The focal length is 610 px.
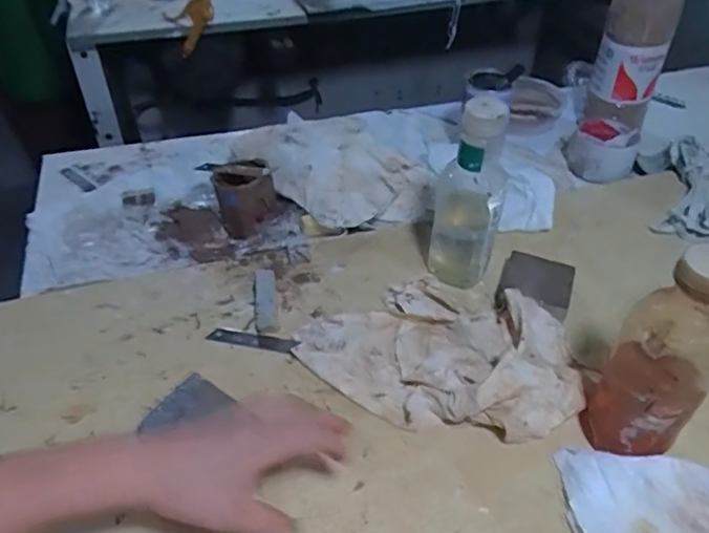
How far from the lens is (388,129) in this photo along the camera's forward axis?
0.865 m

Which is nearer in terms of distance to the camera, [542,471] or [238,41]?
[542,471]

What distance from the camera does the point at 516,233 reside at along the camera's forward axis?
70.6 centimetres

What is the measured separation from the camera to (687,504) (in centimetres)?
45.2

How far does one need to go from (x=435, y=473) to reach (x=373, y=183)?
1.148 ft

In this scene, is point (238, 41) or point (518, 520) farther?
point (238, 41)

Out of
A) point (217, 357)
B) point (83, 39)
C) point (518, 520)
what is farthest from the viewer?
point (83, 39)

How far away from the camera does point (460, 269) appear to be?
0.662 meters

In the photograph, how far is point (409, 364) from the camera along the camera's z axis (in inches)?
22.54

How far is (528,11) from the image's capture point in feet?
6.034

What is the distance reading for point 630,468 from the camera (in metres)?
0.484

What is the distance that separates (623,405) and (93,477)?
38.9cm

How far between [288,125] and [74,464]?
0.546 metres

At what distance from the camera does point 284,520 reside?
419mm

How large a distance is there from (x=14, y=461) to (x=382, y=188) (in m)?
0.483

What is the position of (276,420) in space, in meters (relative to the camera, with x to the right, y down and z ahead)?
(-0.055, 0.108, 0.430)

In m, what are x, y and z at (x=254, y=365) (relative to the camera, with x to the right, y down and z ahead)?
(-0.096, 0.095, 0.587)

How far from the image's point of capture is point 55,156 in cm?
85.8

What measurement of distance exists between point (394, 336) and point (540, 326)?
0.464 feet

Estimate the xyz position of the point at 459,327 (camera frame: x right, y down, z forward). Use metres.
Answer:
(0.101, 0.059, 0.585)

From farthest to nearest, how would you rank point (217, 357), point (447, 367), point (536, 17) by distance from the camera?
point (536, 17) → point (217, 357) → point (447, 367)

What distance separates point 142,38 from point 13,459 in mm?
991
